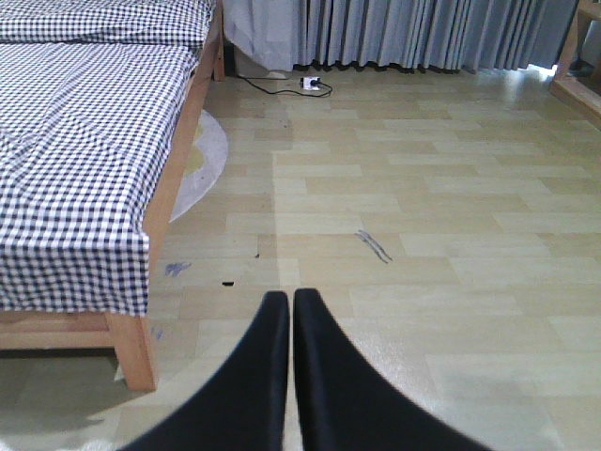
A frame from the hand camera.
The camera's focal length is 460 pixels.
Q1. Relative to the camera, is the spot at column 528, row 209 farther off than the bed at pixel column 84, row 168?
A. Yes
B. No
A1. A.

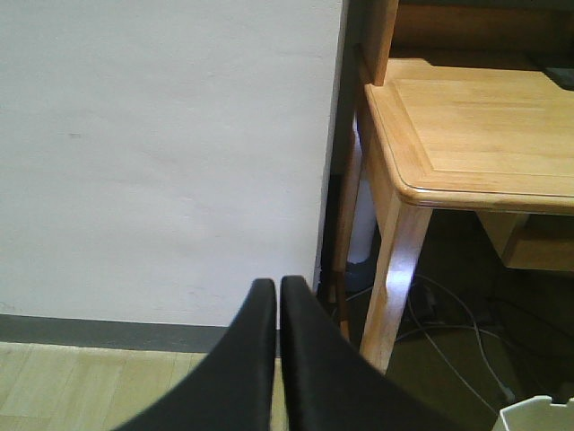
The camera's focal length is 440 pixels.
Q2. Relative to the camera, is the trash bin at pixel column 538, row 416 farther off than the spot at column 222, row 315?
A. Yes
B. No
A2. B.

